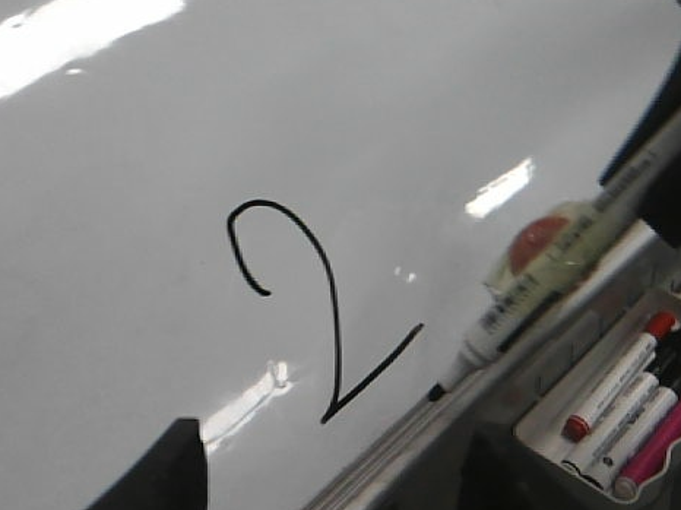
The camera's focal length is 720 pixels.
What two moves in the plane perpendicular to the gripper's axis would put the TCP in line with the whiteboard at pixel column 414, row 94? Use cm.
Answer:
4.4 cm right; 2.5 cm up
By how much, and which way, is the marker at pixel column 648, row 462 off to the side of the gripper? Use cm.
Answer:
20.1 cm right
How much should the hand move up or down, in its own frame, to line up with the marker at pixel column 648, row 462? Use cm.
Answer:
20.5 cm down
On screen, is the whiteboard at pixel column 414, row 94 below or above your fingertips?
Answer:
above
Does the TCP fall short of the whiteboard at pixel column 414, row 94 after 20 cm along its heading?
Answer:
yes
